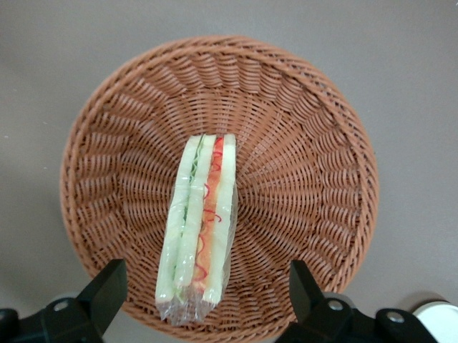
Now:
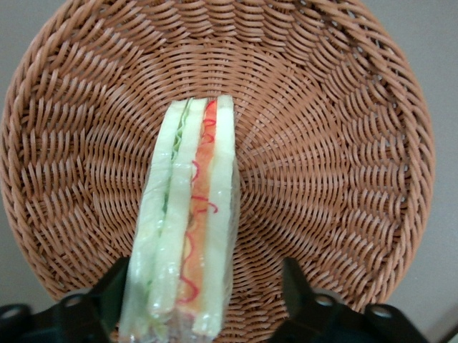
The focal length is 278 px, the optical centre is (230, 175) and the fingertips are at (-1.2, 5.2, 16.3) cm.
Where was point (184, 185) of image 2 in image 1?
[199, 201]
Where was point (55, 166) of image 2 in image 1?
[98, 181]
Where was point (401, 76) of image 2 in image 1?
[355, 129]
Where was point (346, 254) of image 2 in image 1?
[318, 254]
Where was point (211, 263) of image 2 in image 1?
[215, 255]
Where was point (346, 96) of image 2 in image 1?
[319, 136]
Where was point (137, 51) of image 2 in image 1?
[164, 97]
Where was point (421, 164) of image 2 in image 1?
[369, 190]
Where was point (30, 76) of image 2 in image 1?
[89, 118]
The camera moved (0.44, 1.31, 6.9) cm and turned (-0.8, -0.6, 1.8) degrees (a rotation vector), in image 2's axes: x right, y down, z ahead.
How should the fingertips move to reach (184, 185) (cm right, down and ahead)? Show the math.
In image 1: (199, 201)
Lens distortion: small
Without the rotation = (199, 201) rotated by (0.8, 0.6, -1.8) degrees = (203, 198)
Shift in x = 203 − 184 = 19 px
Pixels from centre = 203 − 230 = -27 px
Depth = (focal length × move right − pixels from centre × move ahead) / shift = (278 × 0.44 − (-27) × 6.9) / 19 = (122.32 − (-186.3)) / 19 = 308.62 / 19 = 16.2 cm
Right of the camera = (x − centre x) × depth / focal length = (184 − 230) × 16.2 / 278 = -2.7 cm
Down from the camera = (y − centre y) × depth / focal length = (185 − 175) × 16.2 / 278 = 0.6 cm
From the fingertips = (right, down, depth) − fingertips = (-2.7, 0.6, 16.2) − (-1.2, 5.2, 16.3) = (-1.5, -4.6, -0.1) cm
Would the fingertips close on that exact spot? no
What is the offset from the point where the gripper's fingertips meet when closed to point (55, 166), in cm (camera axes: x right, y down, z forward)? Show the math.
In image 1: (98, 181)
Lens distortion: small
Without the rotation = (98, 181) rotated by (0.8, 0.6, -1.8) degrees = (102, 181)
Shift in x = 102 − 55 = 47 px
Pixels from centre = 102 − 230 = -128 px
Depth = (focal length × move right − pixels from centre × move ahead) / shift = (278 × 0.44 − (-128) × 6.9) / 47 = (122.32 − (-883.2)) / 47 = 1005.52 / 47 = 21.4 cm
Right of the camera ≈ -13.7 cm
Down from the camera ≈ -0.7 cm
From the fingertips = (right, down, depth) − fingertips = (-13.7, -0.7, 21.4) − (-1.2, 5.2, 16.3) = (-12.5, -5.9, 5.1) cm
Would the fingertips close on that exact spot? no
